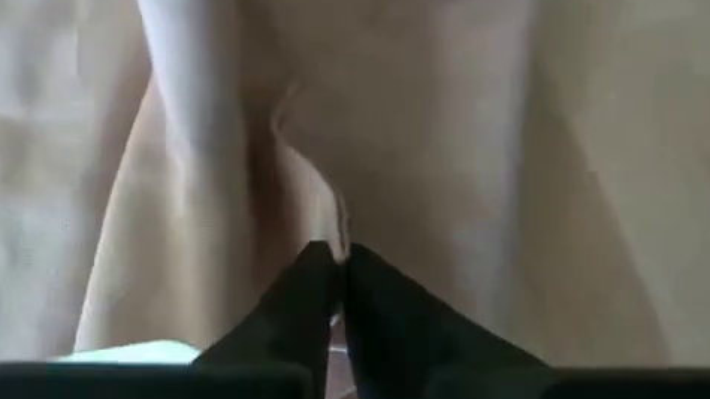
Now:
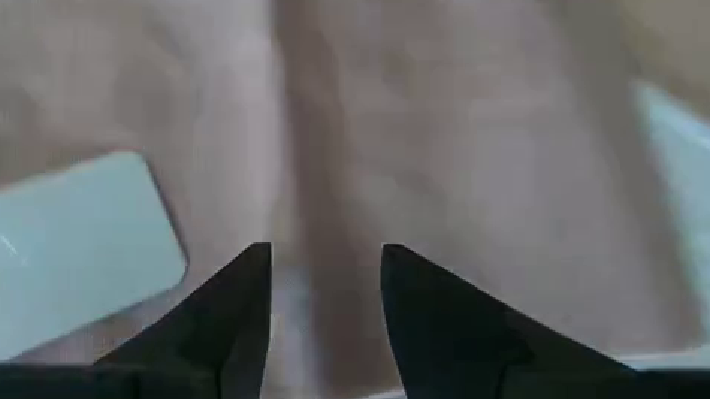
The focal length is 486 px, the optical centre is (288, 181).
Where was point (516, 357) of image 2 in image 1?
on the gripper
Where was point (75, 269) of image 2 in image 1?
out of view
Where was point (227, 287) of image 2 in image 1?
on the gripper
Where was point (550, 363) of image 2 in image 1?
on the gripper
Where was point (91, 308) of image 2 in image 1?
out of view
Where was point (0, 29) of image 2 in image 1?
out of view
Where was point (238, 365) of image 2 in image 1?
on the gripper
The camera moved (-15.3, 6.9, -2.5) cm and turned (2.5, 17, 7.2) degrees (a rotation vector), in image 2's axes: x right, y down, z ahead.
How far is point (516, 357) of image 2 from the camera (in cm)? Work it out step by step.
In image 1: it moves with the camera, so can't triangulate
Depth ≈ 5.9 cm
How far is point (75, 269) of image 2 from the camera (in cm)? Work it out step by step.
In image 1: out of view, so can't triangulate
Depth ≈ 11.1 cm
